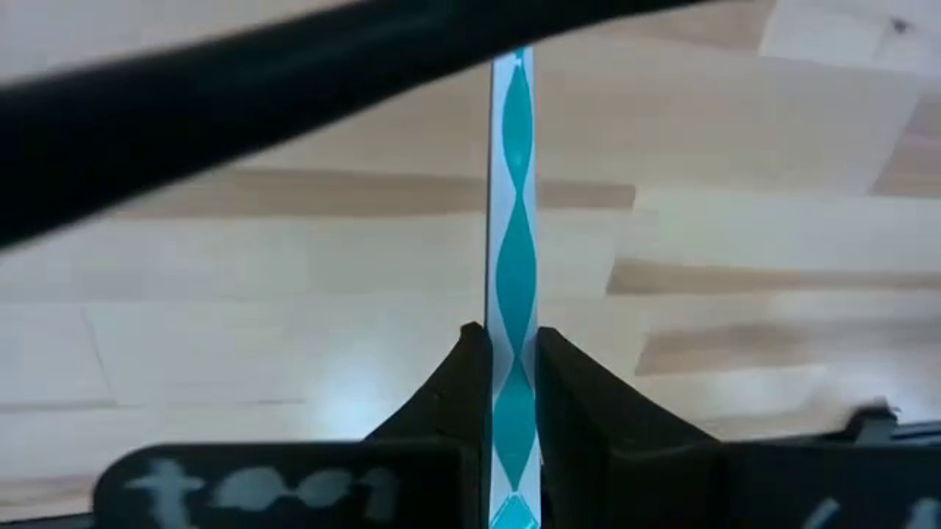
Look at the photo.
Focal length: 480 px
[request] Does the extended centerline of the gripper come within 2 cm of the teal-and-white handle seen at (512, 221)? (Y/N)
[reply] N.
